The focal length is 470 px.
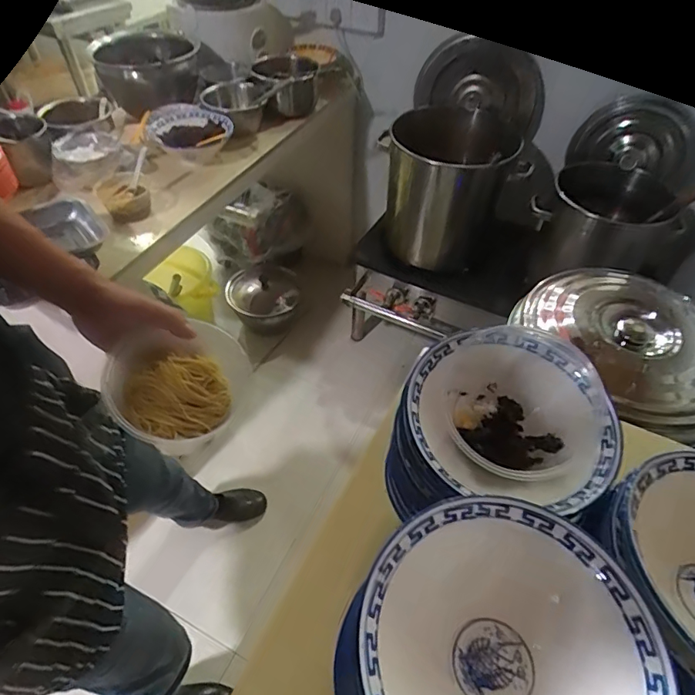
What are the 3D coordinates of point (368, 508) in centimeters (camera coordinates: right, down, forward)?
(6.8, 51.6, 151.3)

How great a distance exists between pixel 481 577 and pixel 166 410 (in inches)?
13.12

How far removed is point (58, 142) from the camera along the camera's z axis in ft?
3.362

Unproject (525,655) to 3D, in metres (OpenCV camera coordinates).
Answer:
(0.133, 0.230, 0.354)

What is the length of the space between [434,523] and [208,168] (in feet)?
3.312

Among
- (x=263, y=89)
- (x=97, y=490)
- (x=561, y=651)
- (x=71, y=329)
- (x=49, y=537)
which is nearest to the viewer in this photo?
(x=561, y=651)

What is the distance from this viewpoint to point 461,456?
457 mm

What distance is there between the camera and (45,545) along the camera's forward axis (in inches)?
17.05

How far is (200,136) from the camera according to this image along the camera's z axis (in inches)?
43.51

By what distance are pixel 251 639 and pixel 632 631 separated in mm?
1480

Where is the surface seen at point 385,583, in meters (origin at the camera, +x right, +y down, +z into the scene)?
(0.027, 0.168, 0.336)

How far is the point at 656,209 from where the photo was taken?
1351mm

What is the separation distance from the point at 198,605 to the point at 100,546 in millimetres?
817

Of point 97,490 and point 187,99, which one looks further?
point 187,99

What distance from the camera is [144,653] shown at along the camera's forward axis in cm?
68.9

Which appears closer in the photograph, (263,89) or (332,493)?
(263,89)

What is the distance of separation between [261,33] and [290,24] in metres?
0.158

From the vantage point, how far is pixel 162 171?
1104 mm

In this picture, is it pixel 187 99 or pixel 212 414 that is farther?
pixel 187 99

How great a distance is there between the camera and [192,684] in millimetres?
1047

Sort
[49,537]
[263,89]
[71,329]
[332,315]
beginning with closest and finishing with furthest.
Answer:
[49,537]
[71,329]
[263,89]
[332,315]

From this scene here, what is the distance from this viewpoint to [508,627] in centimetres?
36.6

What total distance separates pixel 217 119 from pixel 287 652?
5.127 ft
